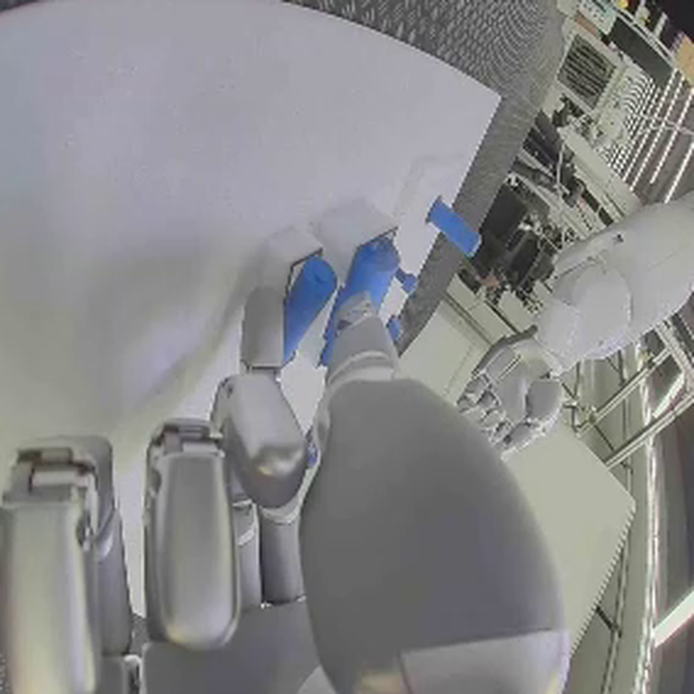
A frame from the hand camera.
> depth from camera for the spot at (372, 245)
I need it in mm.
Its depth is about 148 mm.
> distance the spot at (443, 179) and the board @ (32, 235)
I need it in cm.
Close to 26.1 cm.
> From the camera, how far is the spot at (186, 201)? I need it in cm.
Approximately 8.0 cm.
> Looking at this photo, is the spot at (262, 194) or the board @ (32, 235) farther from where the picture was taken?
That would be the spot at (262, 194).
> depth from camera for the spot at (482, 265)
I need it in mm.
Roughly 1946 mm.
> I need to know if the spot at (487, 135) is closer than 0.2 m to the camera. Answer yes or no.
no
